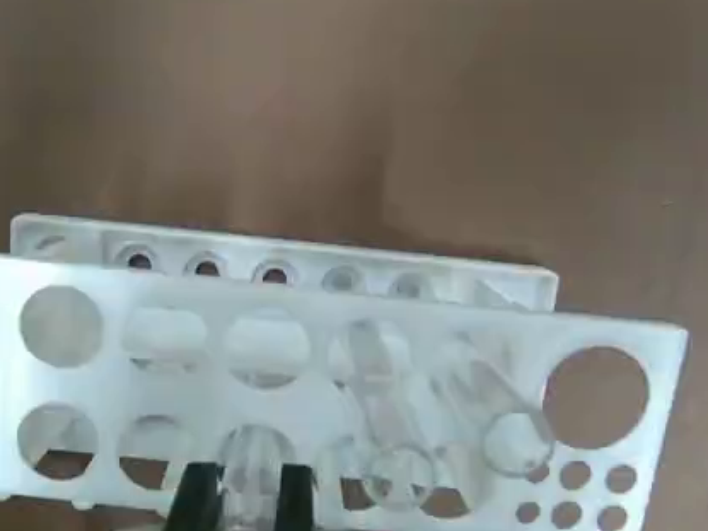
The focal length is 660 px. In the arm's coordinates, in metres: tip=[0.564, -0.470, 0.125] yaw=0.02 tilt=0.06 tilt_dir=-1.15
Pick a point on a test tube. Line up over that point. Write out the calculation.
Test tube: at (243, 523)
Where the gripper would land: (251, 500)
Gap right in the picture ≈ 0.000 m
Gap up in the picture ≈ 0.008 m (measured parallel to the ground, though from here the point appears below the landing spot)
Picture right, in the arm's axes = (cos(yaw), sin(yaw)) = (cos(0.02), sin(0.02)) = (1.000, 0.020)
Picture up, in the arm's axes = (-sin(yaw), cos(yaw)) = (-0.020, 1.000)
Move = gap right × picture right + gap up × picture up = 0.000 × (1.000, 0.020) + 0.008 × (-0.020, 1.000) = (0.000, 0.008) m
New position = tip + move = (0.564, -0.470) + (0.000, 0.008) = (0.564, -0.462) m
Length of the move = √(0.000² + 0.008²) = 0.008 m
Lined up before moving (within 0.02 m)? 0.008 < 0.02, so yes
